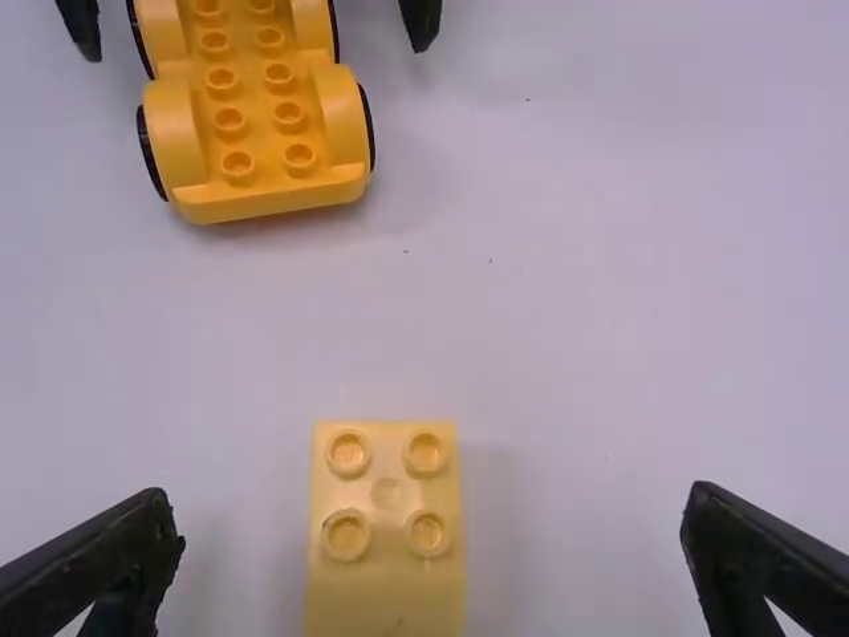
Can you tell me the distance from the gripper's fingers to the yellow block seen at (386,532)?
About 1.3 cm straight-line.
